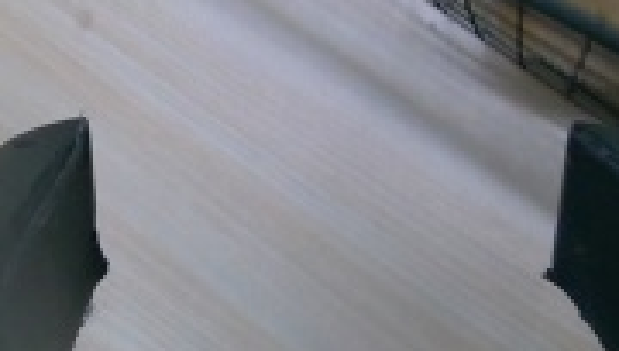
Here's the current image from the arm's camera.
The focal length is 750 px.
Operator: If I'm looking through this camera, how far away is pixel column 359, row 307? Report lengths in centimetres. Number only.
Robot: 19.5
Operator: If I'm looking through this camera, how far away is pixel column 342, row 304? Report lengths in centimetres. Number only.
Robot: 19.6
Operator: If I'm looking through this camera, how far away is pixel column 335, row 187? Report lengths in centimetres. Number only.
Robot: 20.0
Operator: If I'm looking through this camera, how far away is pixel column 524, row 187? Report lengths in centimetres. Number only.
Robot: 18.7
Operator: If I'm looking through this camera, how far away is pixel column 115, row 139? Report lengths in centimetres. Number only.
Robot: 22.0
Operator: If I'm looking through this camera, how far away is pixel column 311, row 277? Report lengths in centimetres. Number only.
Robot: 19.9
